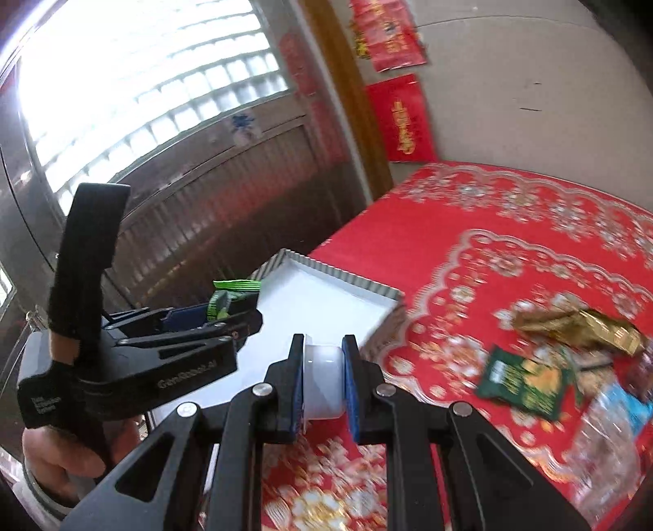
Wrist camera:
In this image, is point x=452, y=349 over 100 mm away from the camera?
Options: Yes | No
Yes
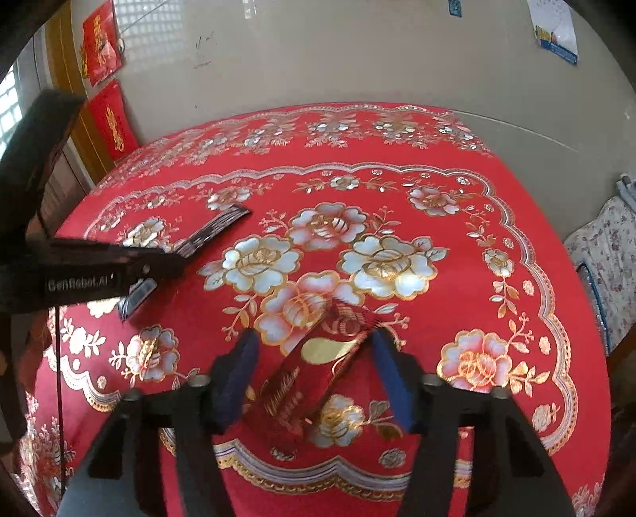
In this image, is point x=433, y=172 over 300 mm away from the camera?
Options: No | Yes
No
